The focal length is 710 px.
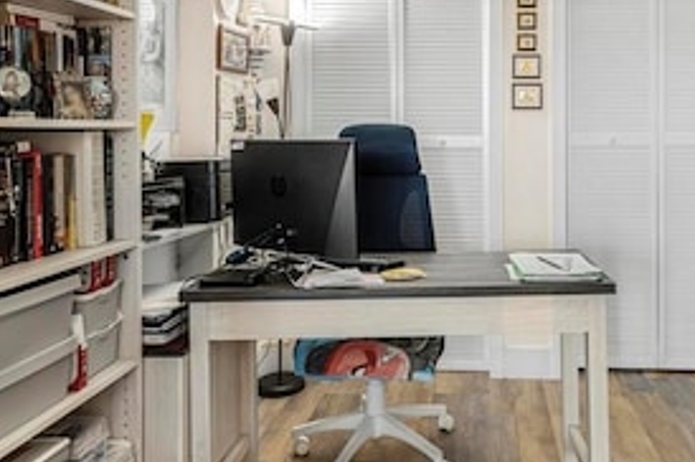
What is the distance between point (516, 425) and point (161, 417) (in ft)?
5.13

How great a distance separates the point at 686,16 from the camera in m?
3.43

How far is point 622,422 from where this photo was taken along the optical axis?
319 centimetres

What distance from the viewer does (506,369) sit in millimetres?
3792

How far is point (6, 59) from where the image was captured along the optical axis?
1.80 m

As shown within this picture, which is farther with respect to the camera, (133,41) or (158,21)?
(158,21)

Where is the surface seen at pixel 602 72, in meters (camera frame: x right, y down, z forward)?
(1.37, -0.84, 3.57)

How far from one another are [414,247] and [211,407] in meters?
0.97

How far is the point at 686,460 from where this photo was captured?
279 cm

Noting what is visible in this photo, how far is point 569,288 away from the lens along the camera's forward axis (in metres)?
2.08

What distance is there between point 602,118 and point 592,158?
0.22m

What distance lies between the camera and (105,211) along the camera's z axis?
2151mm

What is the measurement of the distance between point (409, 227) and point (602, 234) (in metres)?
1.35

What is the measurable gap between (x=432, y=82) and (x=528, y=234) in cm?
96

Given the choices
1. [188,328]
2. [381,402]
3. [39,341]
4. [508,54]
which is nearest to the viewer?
[39,341]

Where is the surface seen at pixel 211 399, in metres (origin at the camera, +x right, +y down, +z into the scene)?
(-0.40, 0.51, 2.44)

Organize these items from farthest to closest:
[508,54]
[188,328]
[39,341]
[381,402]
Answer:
[508,54]
[381,402]
[188,328]
[39,341]

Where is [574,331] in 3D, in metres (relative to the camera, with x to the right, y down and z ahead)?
(0.69, 0.29, 2.13)

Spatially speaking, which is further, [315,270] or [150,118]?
[150,118]

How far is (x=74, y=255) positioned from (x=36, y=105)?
0.39m

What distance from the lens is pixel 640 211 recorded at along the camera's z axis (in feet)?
11.9

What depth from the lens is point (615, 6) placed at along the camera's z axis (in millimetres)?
3505

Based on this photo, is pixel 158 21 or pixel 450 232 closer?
pixel 158 21
